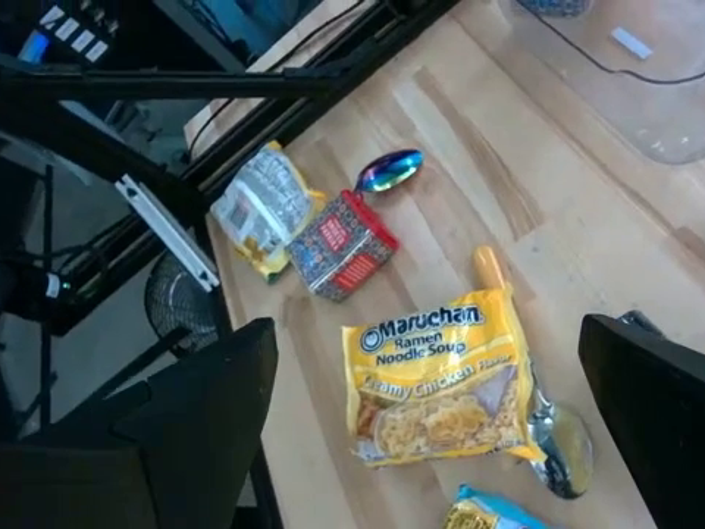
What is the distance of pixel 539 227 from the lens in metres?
0.37

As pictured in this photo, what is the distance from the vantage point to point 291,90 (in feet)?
1.73

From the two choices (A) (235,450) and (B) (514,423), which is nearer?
(A) (235,450)

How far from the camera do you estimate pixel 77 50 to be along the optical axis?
1456 mm

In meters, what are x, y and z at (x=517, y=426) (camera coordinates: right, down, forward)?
(0.104, 0.102, 0.292)

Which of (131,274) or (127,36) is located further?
(127,36)

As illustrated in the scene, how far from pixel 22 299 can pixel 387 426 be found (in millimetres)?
537

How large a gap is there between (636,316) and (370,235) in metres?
0.21

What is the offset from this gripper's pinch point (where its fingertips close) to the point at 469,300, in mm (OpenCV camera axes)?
(66, 9, 241)

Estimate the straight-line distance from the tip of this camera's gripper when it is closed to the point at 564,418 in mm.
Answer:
242

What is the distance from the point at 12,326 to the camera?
2675 mm

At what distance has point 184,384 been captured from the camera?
0.08 meters

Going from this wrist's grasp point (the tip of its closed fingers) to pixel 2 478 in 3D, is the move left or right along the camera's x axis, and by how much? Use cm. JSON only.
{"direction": "left", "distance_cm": 5.0}

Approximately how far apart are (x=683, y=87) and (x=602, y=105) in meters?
0.06

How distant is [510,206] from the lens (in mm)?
388

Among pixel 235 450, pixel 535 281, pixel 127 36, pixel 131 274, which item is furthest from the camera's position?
pixel 127 36

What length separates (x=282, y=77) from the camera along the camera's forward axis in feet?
1.70

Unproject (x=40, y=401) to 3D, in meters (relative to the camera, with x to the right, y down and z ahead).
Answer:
(-1.369, 0.606, 2.229)

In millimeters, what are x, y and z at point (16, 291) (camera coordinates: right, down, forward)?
(-416, 34, 632)

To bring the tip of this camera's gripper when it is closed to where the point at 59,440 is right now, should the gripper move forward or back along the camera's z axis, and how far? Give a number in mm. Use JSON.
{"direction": "back", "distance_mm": 47}

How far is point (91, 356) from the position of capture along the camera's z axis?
85.29 inches

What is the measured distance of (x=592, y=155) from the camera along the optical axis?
36.4 cm

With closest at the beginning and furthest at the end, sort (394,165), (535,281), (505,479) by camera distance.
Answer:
1. (505,479)
2. (535,281)
3. (394,165)

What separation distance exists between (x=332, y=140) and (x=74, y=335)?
7.290 feet

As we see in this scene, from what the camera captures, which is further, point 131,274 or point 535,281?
point 131,274

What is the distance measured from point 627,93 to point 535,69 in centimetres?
8.9

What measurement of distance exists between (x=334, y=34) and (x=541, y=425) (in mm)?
512
